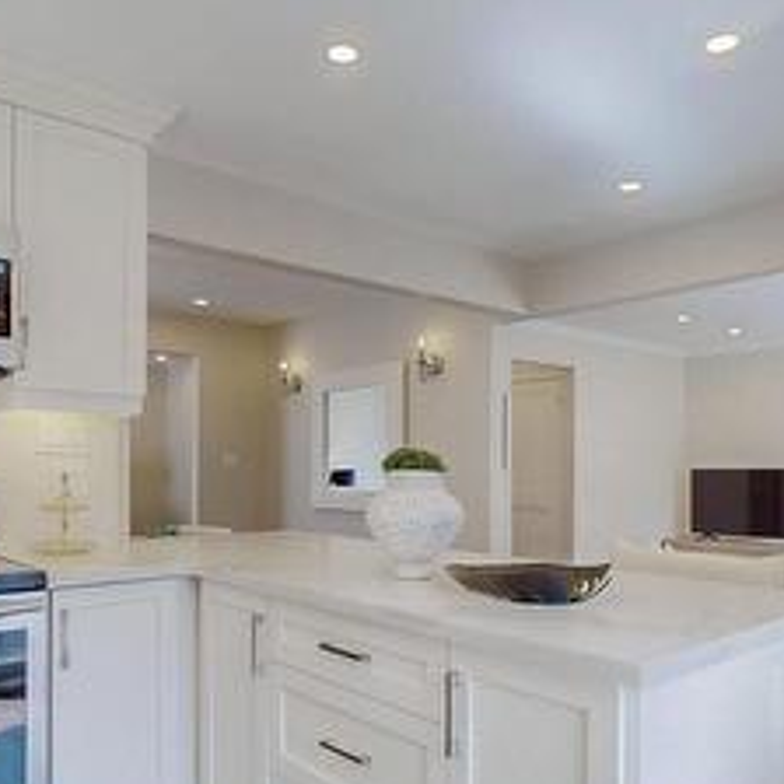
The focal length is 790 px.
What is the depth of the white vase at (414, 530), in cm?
208.8
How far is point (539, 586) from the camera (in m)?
1.68
